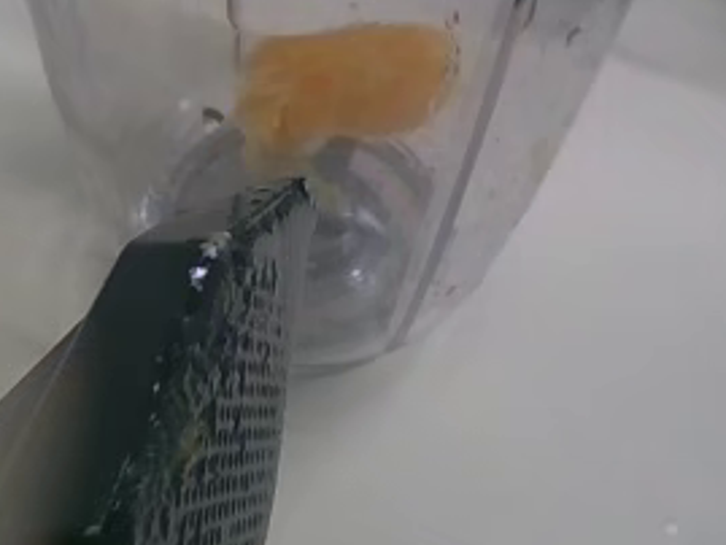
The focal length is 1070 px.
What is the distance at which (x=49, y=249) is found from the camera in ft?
0.953

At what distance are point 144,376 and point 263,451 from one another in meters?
0.022

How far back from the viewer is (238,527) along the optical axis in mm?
79

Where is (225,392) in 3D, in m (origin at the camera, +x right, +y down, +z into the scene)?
(-0.009, 0.008, 0.075)

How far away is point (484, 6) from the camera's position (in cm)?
16.2

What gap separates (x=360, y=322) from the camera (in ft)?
0.859

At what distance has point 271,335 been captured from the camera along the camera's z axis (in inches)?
3.47

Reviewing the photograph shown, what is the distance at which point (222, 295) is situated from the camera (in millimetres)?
75

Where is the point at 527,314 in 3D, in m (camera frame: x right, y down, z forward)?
(0.045, 0.011, 0.296)

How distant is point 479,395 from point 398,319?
33 millimetres

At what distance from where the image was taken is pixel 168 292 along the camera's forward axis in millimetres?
73

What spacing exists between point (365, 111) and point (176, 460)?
125 millimetres

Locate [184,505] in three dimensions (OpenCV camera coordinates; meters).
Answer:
(-0.011, 0.014, 0.068)

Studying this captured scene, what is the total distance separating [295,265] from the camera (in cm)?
9.8

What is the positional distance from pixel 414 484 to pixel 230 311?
0.644ft

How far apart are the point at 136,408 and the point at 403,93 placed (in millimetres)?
124

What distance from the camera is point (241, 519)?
8.0cm
